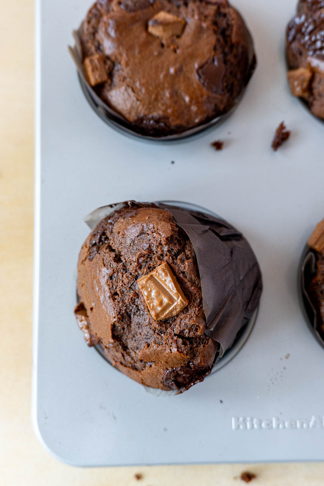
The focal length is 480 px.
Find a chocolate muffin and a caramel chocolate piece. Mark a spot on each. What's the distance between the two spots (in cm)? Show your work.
Chocolate muffin: pixel (154, 297), depth: about 18.2 cm
Caramel chocolate piece: pixel (162, 293), depth: about 18.0 cm
Difference in the image plane: about 0.3 cm
Depth difference = 18.2 - 18.0 = 0.2 cm
Distance = sqrt(difference in the image plane^2 + depth difference^2) = sqrt(0.3^2 + 0.2^2) = 0.4 cm
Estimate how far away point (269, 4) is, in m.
0.245
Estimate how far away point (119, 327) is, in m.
0.190
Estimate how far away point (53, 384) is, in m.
0.235
